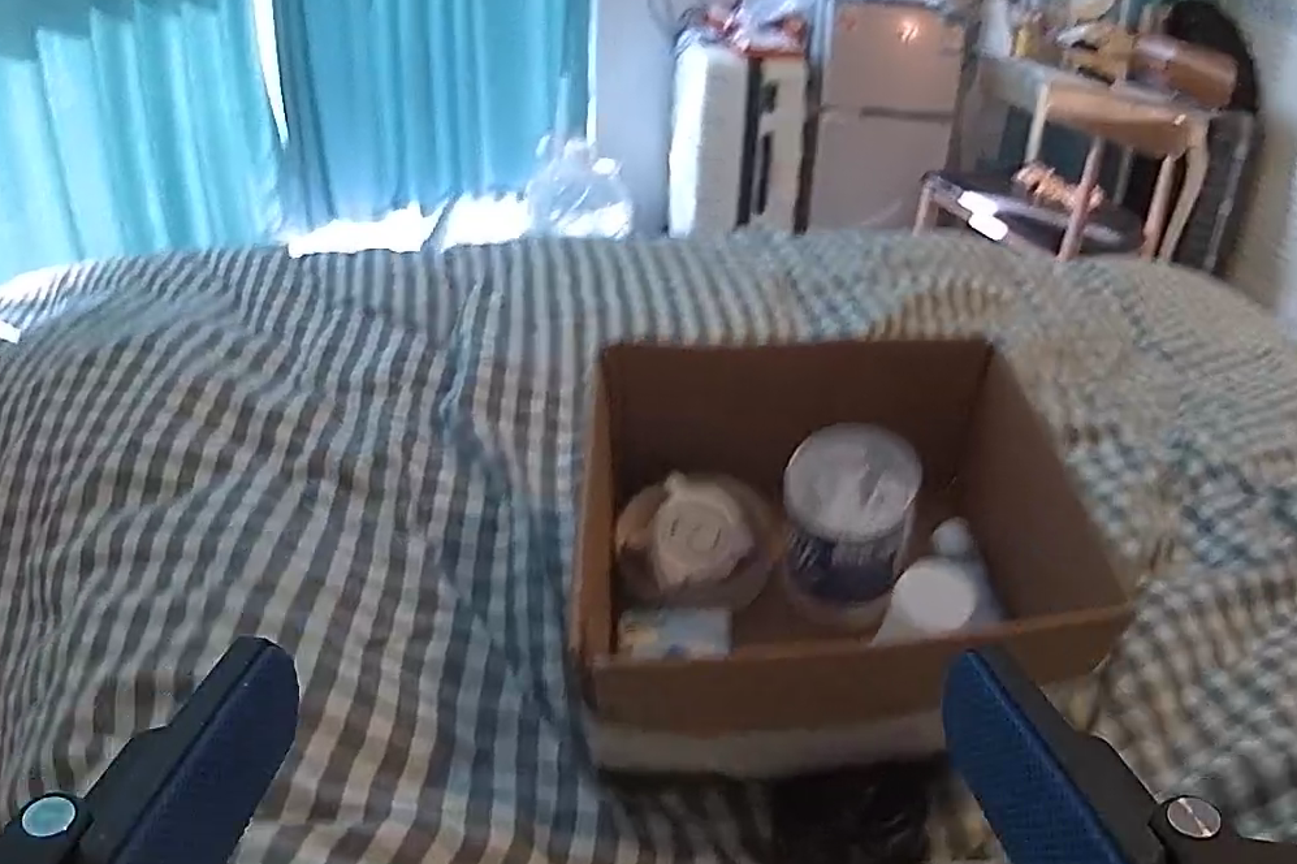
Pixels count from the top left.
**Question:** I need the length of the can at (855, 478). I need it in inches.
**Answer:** 3.5 in or so.

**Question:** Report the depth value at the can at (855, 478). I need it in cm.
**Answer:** Maybe 35.2 cm.

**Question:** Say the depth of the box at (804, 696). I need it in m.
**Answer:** Roughly 0.270 m from the viewpoint.

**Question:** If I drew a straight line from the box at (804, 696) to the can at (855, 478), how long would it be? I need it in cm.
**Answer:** About 11.7 cm, straight-line.

